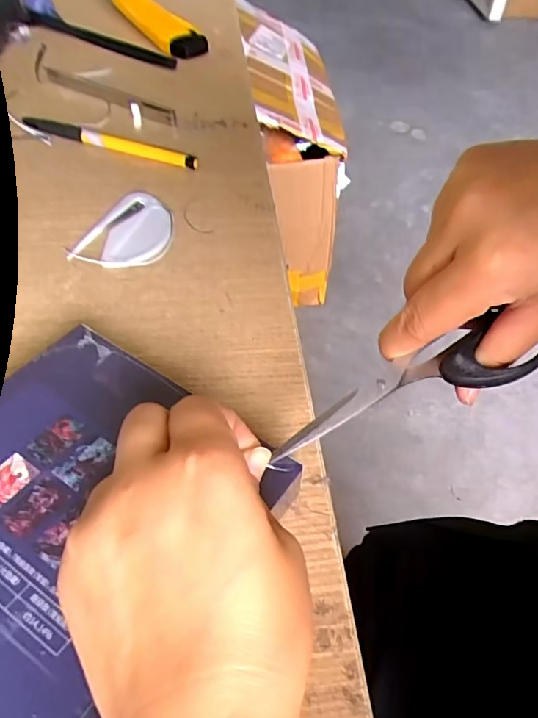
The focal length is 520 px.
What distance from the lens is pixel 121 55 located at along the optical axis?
0.506 m

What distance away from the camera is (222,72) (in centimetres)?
49.5

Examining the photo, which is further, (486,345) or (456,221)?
(486,345)

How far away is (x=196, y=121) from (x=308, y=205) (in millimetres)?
700

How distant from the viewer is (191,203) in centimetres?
36.3

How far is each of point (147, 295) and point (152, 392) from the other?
0.307ft

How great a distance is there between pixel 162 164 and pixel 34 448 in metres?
0.249

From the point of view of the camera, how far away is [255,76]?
109.1 cm

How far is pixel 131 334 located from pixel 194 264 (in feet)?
0.216

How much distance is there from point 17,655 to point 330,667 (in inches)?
4.21

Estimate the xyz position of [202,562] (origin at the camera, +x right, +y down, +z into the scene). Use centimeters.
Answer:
(-1.8, 5.5, 13.9)

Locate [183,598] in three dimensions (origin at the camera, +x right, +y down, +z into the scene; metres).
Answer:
(-0.022, 0.063, 0.134)

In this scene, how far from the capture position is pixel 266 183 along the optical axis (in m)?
0.390

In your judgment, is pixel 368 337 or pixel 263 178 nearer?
pixel 263 178

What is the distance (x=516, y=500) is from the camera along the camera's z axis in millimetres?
1039

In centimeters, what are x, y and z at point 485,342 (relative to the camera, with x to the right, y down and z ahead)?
(8.9, -0.7, 21.0)

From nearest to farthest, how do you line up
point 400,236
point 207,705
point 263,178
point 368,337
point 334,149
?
1. point 207,705
2. point 263,178
3. point 334,149
4. point 368,337
5. point 400,236

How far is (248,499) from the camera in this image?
0.150 meters

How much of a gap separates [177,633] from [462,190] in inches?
6.66

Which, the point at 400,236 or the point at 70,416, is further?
the point at 400,236

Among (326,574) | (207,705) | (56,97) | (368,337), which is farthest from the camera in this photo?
(368,337)

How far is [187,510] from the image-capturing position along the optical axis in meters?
0.147

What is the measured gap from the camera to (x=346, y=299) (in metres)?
1.371
